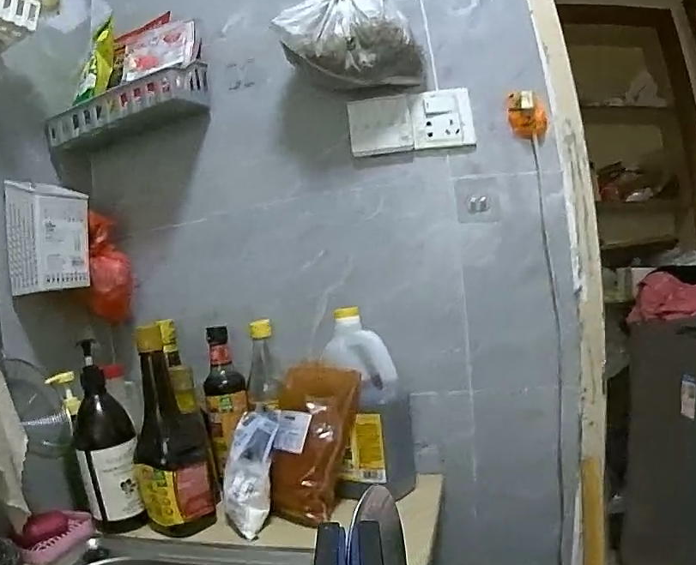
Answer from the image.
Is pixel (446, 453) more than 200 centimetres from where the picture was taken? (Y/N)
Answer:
N.
